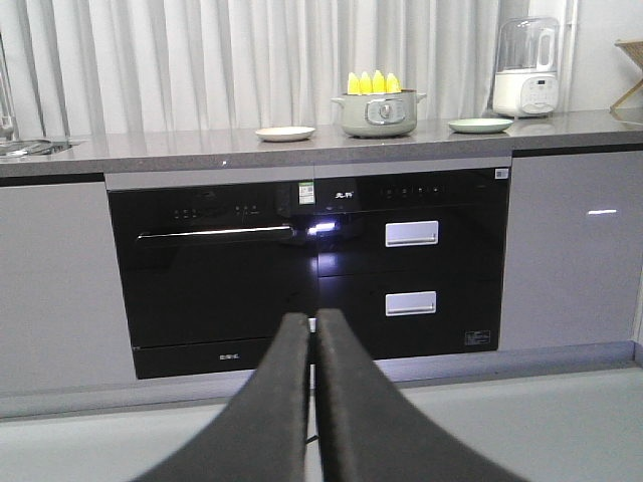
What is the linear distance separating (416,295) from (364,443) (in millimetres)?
1579

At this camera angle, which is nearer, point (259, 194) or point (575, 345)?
point (259, 194)

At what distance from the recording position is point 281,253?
4.954 ft

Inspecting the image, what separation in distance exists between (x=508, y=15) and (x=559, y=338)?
1.223 metres

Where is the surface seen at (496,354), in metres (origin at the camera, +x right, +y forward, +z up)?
(0.627, 1.689, -0.446)

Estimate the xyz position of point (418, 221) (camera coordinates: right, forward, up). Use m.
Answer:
(0.330, 1.519, 0.001)

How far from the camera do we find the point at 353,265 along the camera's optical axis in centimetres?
154.6

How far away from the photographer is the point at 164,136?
185.7cm

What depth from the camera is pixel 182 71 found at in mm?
1939

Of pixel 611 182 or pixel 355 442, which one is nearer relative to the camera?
pixel 355 442

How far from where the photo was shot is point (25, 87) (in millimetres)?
1908

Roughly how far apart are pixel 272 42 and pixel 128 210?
0.895m

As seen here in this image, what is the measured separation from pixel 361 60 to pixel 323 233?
823mm

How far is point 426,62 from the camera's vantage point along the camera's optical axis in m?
1.982

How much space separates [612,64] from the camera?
2.041 metres

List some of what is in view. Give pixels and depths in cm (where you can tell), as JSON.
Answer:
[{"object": "tabletop", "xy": [151, 149]}, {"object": "pot", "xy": [378, 114], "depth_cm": 149.3}]

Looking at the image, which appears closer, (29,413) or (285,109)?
(29,413)

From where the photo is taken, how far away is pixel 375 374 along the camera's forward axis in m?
0.087
